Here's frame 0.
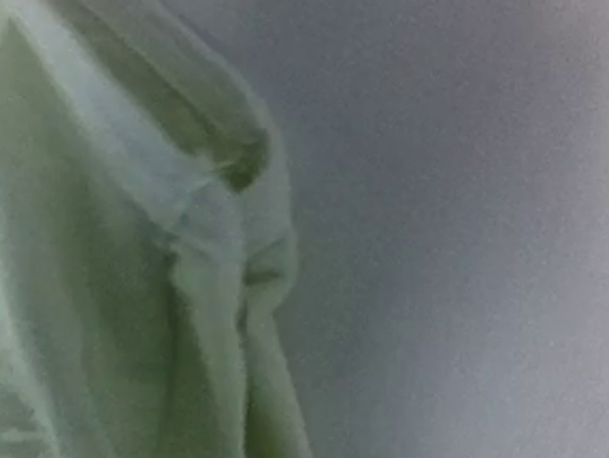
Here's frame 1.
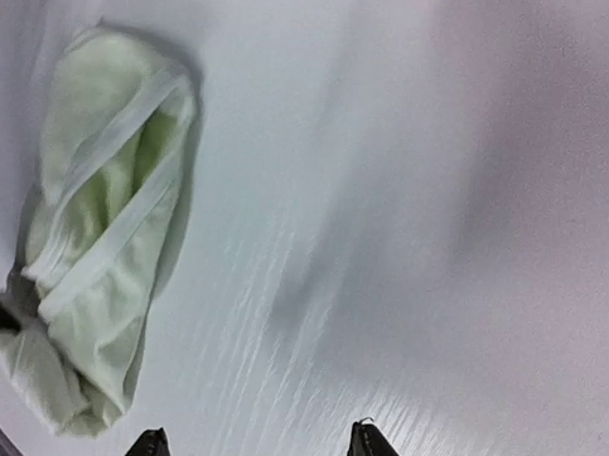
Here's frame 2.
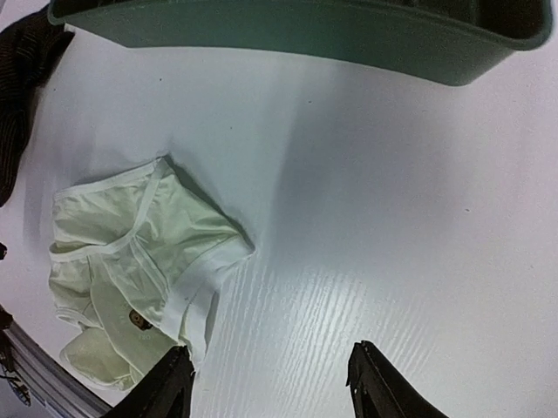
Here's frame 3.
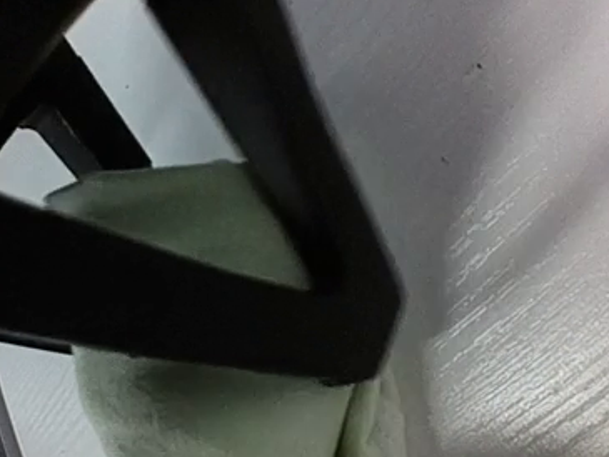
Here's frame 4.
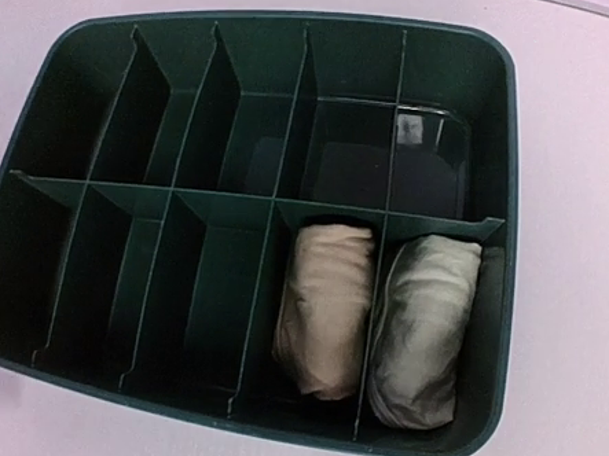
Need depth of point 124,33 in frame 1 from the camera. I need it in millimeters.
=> The depth is 159 millimetres.
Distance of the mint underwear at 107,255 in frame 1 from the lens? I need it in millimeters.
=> About 140 millimetres from the camera.
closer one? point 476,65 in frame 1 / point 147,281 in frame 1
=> Pretty sure it's point 476,65 in frame 1.
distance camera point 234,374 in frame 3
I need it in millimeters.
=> Looks like 73 millimetres.
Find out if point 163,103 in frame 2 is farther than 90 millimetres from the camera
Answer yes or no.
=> Yes.
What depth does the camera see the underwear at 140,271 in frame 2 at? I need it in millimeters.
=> The depth is 210 millimetres.
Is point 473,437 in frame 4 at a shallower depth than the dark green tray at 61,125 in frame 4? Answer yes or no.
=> Yes.
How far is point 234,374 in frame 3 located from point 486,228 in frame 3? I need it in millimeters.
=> They're about 44 millimetres apart.
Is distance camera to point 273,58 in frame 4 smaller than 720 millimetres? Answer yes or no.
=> Yes.
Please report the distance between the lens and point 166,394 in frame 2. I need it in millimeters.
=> Estimated at 69 millimetres.
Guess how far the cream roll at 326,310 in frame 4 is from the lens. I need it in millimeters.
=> Approximately 242 millimetres.
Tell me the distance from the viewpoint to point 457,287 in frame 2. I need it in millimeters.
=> It's roughly 165 millimetres from the lens.
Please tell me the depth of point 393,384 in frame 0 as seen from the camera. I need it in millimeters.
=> Depth: 110 millimetres.
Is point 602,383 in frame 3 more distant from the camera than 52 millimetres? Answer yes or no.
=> Yes.
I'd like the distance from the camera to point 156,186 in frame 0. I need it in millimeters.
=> 104 millimetres from the camera.
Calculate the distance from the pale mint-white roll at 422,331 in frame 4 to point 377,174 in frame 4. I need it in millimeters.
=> roughly 123 millimetres
